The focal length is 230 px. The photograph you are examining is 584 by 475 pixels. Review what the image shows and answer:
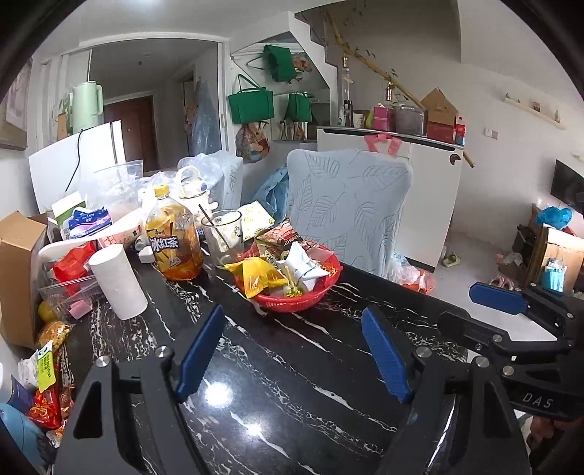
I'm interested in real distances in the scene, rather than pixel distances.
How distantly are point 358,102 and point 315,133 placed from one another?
0.92 meters

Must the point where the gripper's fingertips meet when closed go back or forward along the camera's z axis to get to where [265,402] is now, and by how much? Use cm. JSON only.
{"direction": "forward", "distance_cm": 9.5}

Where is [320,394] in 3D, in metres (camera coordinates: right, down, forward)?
(0.037, 0.182, 0.235)

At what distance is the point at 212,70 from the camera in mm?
1545

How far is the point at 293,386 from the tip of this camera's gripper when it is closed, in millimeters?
183

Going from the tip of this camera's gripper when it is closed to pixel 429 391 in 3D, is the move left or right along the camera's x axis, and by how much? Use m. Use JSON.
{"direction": "right", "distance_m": 0.045}

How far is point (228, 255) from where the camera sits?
451 mm

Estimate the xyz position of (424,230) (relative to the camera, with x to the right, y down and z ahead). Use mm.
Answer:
(1009, -129, 1481)

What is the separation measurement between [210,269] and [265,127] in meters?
2.07

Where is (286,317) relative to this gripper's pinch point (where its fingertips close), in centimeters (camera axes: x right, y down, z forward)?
(-0.7, 7.9, 22.3)

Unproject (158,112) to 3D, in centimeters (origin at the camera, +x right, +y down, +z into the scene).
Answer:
(-217.8, -221.9, 272.0)

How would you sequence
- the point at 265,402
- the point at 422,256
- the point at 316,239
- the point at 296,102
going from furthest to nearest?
the point at 296,102 > the point at 422,256 > the point at 316,239 > the point at 265,402

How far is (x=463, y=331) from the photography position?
104 millimetres

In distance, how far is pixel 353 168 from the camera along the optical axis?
68.9cm

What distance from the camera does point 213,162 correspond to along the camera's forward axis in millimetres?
735

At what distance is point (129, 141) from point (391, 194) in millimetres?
3913

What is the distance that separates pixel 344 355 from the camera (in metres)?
0.28

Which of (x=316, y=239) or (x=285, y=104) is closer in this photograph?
(x=316, y=239)

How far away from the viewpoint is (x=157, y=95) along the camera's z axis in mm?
2581

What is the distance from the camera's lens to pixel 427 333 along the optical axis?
297 mm

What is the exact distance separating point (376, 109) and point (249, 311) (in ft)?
5.15

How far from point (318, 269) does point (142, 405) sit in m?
0.33

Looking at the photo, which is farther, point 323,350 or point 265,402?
point 323,350

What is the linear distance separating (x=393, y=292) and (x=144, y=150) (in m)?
4.06

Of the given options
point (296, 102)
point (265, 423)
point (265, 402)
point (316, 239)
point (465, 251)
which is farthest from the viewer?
point (296, 102)

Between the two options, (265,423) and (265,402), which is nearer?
(265,423)

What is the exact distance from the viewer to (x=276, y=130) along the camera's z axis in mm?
2279
